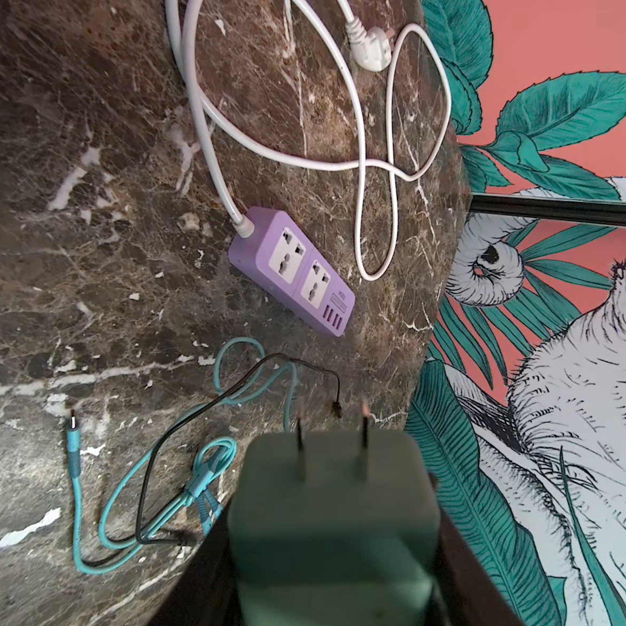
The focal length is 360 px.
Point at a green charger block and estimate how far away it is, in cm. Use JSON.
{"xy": [332, 511], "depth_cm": 6.7}
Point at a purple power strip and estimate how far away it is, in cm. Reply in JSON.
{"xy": [276, 255], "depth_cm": 27.9}
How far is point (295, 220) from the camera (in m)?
0.336
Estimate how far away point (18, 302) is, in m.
0.179
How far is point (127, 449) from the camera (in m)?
0.244
